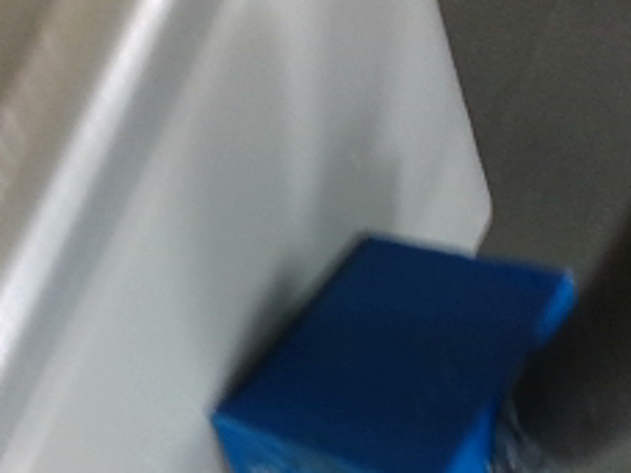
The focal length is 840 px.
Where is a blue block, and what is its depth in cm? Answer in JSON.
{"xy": [394, 430], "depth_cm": 12.2}
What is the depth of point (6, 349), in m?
0.089
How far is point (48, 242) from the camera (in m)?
0.088
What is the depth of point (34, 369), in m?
0.092
